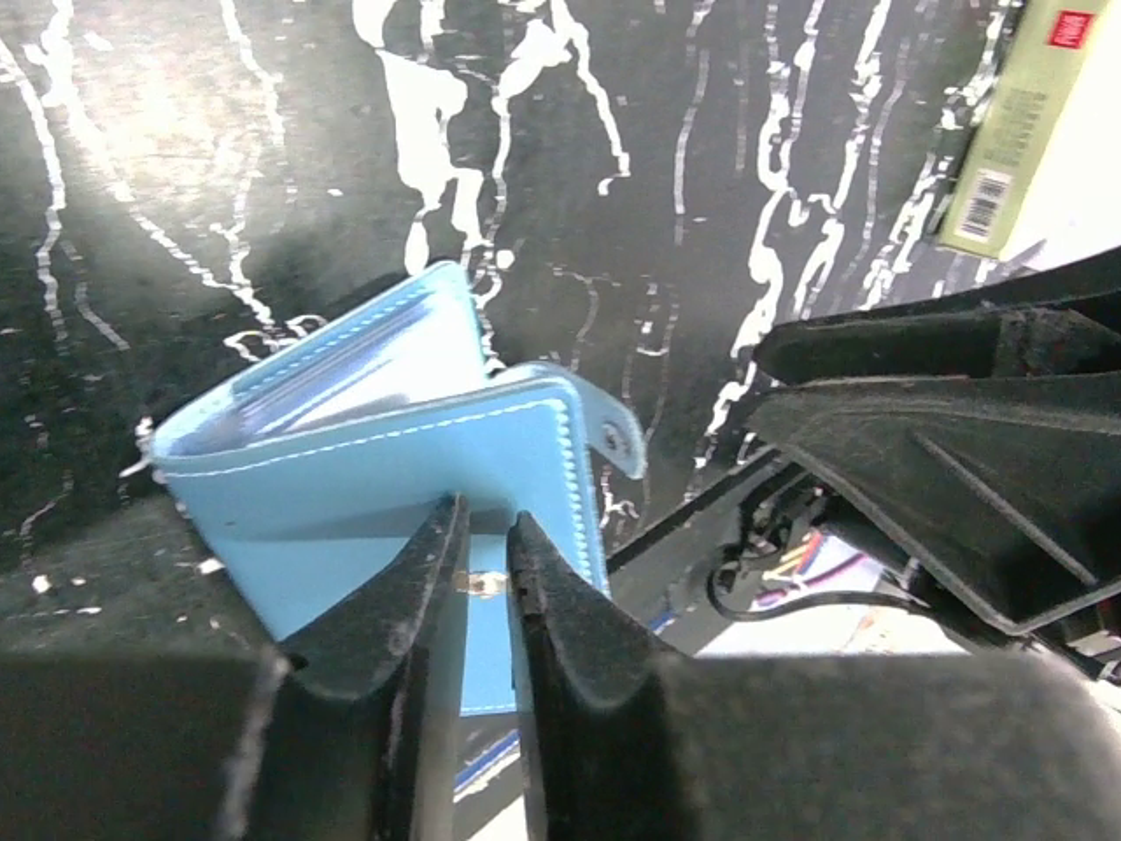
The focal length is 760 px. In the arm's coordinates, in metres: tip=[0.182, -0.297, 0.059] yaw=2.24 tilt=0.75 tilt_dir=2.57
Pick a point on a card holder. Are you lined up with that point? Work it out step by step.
Card holder: at (309, 459)
Where the gripper would land if lowered straight down: (482, 518)
Gap right in the image ≈ -0.024 m
Gap up in the image ≈ 0.014 m
Image right, in the arm's axes = (cos(yaw), sin(yaw)) = (cos(2.24), sin(2.24)) = (-0.620, 0.784)
Image up, in the arm's axes = (-sin(yaw), cos(yaw)) = (-0.784, -0.620)
Move = gap right · image right + gap up · image up = -0.024 · (-0.620, 0.784) + 0.014 · (-0.784, -0.620) = (0.004, -0.027) m
Goal = tip + move = (0.182, -0.297) + (0.004, -0.027) = (0.186, -0.324) m
Length of the move = √(0.004² + (-0.027)²) = 0.027 m
Lined up (within 0.02 m)? 0.027 ≥ 0.02, so no
